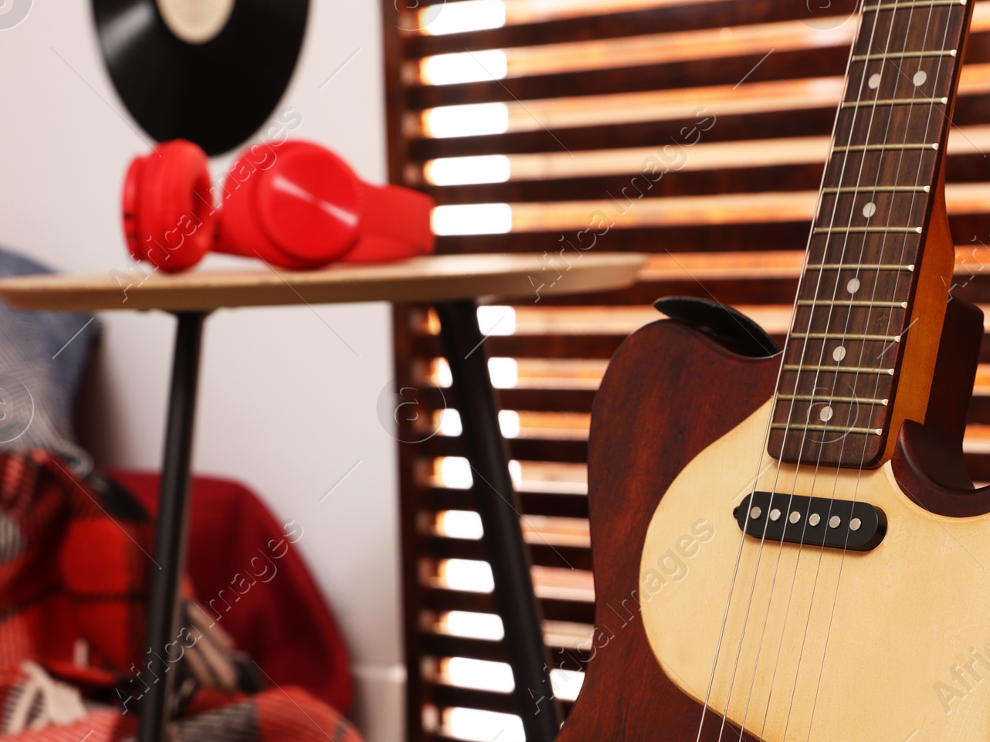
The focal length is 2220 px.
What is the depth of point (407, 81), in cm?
187.5
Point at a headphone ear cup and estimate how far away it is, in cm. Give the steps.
Position in the image: (289, 206)
Edge pixels: (223, 208), (360, 204)
Size in the image = √((360 - 223)² + (208 - 204)²) = 137 px
Actual size ≈ 8.2 cm
Distance = focal length · actual size / size in the image = 2220 · 8.2 / 137 = 132.9 cm
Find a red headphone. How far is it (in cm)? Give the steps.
Position in the image: (267, 210)
Edge pixels: (123, 202), (426, 217)
Size in the image = √((426 - 123)² + (217 - 202)²) = 303 px
Actual size ≈ 18.3 cm
Distance = focal length · actual size / size in the image = 2220 · 18.3 / 303 = 134.1 cm
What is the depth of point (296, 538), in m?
2.036
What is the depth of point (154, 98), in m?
2.056
